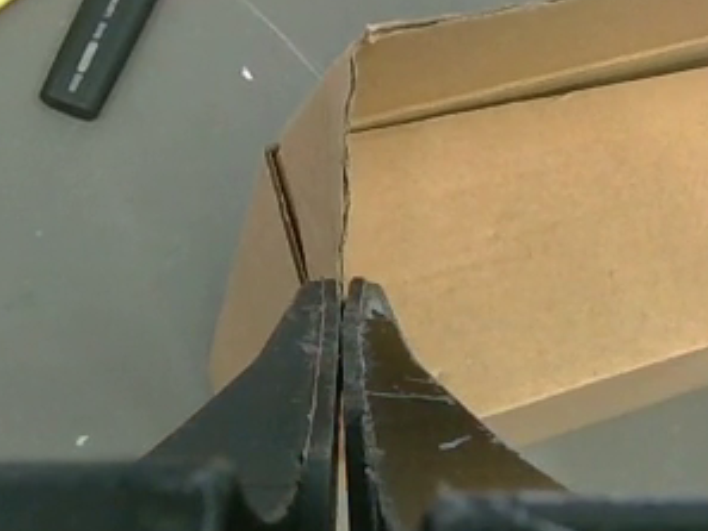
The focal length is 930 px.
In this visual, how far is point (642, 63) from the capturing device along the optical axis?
0.202 m

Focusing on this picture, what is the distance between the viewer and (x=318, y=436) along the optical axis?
0.292 ft

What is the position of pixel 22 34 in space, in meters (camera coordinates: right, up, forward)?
(-0.135, 0.094, 0.368)

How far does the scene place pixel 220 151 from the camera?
370 mm

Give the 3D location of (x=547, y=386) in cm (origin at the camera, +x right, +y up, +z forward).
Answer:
(3.5, -2.2, 17.5)

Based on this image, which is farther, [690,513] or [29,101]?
[29,101]

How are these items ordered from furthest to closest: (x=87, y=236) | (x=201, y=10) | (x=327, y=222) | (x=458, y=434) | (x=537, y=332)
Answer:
1. (x=201, y=10)
2. (x=87, y=236)
3. (x=537, y=332)
4. (x=327, y=222)
5. (x=458, y=434)

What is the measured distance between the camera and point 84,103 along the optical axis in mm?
353

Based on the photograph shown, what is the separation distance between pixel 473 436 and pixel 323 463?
0.048 ft

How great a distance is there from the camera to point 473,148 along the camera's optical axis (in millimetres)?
191

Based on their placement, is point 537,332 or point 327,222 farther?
point 537,332

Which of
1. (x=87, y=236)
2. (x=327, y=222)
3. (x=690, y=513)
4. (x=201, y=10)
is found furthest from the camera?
(x=201, y=10)

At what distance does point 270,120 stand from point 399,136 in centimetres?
19.9

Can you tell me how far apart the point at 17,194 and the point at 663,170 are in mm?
244

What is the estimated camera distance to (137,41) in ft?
1.220

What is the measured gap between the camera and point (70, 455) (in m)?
0.322

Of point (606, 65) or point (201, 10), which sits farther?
point (201, 10)

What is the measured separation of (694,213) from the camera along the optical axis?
0.195m

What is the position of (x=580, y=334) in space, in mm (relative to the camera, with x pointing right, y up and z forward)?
(43, -13, 180)

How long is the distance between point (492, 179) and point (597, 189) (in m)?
0.023

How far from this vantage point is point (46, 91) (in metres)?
0.352

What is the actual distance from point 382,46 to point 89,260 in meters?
0.212

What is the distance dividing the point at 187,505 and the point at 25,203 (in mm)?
334
